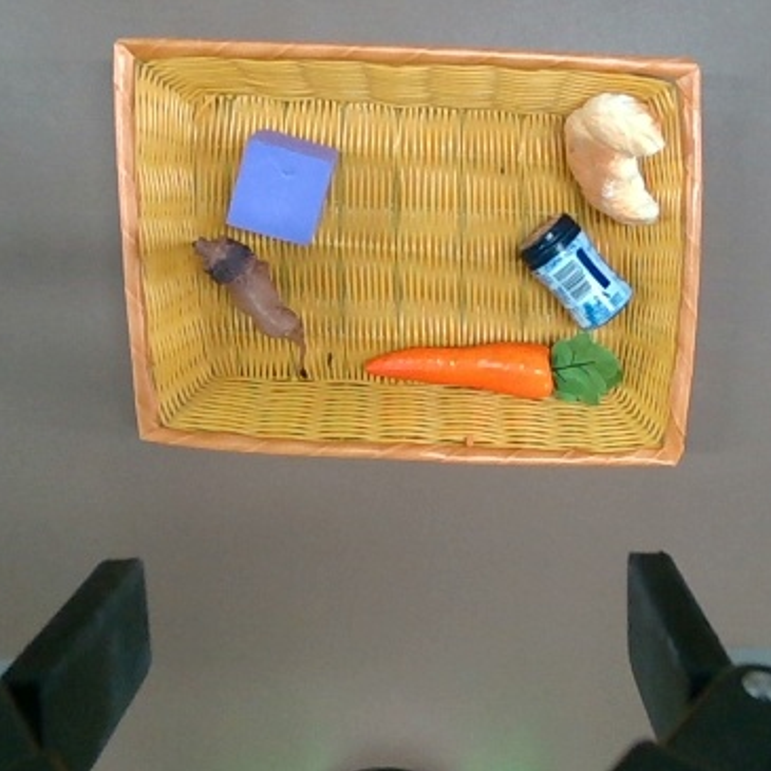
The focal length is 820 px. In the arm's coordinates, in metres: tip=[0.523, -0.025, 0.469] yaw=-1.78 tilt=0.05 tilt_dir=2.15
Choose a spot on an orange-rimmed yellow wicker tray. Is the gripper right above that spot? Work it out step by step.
Orange-rimmed yellow wicker tray: at (408, 60)
Spot straight below the gripper: (447, 254)
Offset right in the picture ~ -0.023 m
Offset up in the picture ~ 0.137 m
Picture right, in the arm's axes = (cos(yaw), sin(yaw)) = (cos(-1.78), sin(-1.78)) = (-0.208, -0.978)
Picture up, in the arm's axes = (-sin(yaw), cos(yaw)) = (0.978, -0.208)
Move = offset right * picture right + offset up * picture up = -0.023 * (-0.208, -0.978) + 0.137 * (0.978, -0.208) = (0.139, -0.006) m
Target = tip + move = (0.523, -0.025) + (0.139, -0.006) = (0.662, -0.031) m
Length of the move = sqrt(0.139**2 + (-0.006)**2) = 0.139 m
Lined up (within 0.02 m)? 0.139 >= 0.02, so no
